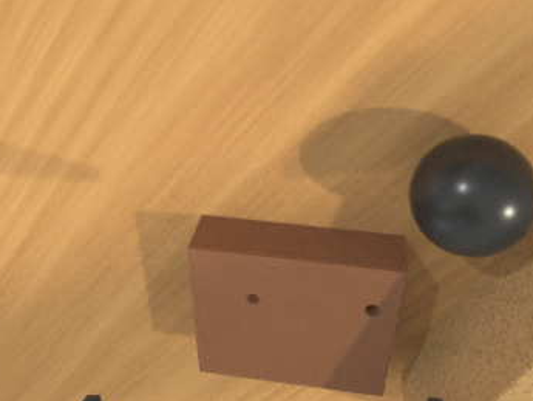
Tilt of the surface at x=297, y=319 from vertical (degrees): 90°
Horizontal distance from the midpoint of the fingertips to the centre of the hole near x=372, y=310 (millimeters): 53 millimetres
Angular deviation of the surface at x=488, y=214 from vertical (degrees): 71°
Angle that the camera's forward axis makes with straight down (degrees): 36°
